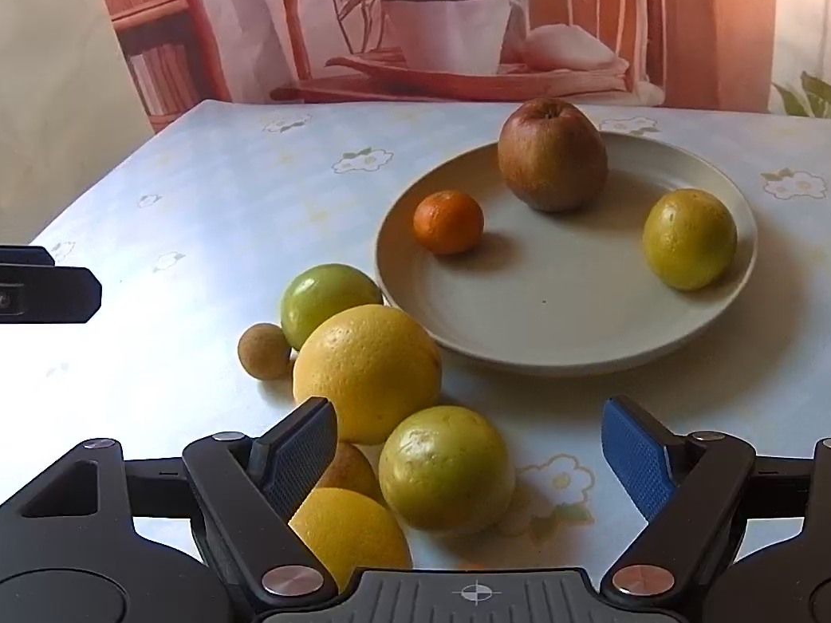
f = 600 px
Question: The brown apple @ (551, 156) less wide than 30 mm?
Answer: no

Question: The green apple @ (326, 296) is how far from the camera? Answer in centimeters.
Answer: 25.9 cm.

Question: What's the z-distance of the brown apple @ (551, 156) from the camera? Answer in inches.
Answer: The camera is 12.3 in from the brown apple @ (551, 156).

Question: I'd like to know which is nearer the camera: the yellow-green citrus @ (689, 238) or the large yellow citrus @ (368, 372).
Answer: The large yellow citrus is nearer.

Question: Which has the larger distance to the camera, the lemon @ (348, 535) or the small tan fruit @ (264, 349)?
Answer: Probably the small tan fruit.

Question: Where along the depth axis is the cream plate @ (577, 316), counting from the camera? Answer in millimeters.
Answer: Around 277 mm.

